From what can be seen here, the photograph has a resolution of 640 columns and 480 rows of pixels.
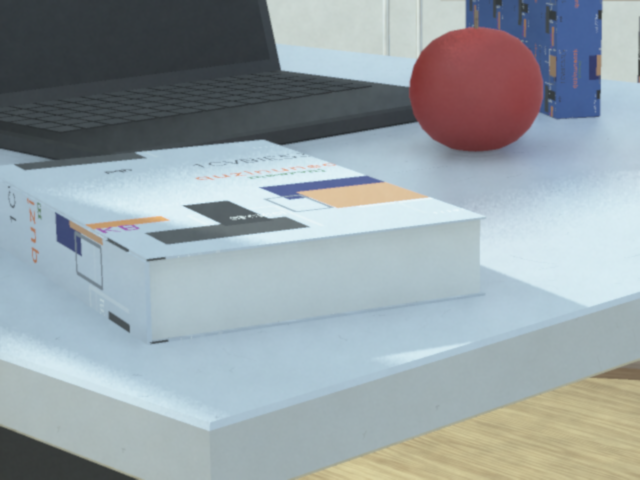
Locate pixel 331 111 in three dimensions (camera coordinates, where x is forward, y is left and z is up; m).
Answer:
(1.170, -0.007, 0.082)

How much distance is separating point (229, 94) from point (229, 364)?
1.970ft

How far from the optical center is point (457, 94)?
1.047 meters

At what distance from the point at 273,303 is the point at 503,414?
1885mm

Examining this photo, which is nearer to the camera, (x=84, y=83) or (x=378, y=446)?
(x=378, y=446)

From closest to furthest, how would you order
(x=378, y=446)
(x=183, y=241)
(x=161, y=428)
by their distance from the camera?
(x=161, y=428)
(x=378, y=446)
(x=183, y=241)

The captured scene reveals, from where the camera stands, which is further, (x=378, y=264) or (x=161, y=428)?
(x=378, y=264)

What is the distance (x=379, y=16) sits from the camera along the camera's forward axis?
4637 mm

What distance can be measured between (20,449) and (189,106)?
0.512 meters

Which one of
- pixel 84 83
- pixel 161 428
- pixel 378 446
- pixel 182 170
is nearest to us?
pixel 161 428

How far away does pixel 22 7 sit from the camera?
4.035ft

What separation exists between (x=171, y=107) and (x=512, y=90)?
0.251m

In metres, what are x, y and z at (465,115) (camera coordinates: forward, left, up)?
(1.050, -0.084, 0.072)

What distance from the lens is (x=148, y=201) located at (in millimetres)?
791

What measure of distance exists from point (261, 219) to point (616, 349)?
0.155 meters

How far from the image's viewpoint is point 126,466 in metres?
0.636

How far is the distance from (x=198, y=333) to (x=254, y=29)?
68.5cm

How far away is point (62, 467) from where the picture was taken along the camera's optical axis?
1626 mm

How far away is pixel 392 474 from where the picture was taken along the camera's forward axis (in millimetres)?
2338

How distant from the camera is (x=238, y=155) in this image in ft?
2.944

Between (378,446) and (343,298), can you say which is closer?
(378,446)

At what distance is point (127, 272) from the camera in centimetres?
70.3

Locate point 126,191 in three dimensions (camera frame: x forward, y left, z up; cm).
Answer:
(81.3, 8.6, 2.2)
